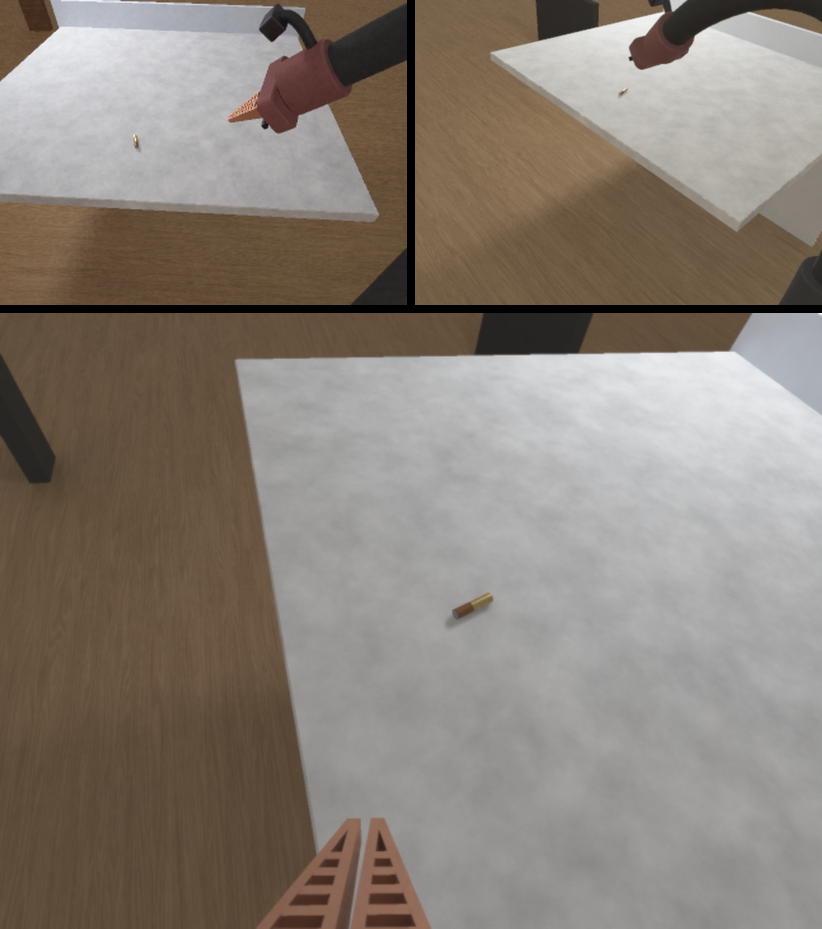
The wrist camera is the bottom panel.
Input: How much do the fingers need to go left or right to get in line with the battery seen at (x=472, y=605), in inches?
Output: About 2.8 in to the right.
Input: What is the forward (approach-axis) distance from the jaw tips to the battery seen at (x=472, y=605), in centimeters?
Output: About 33.1 cm.
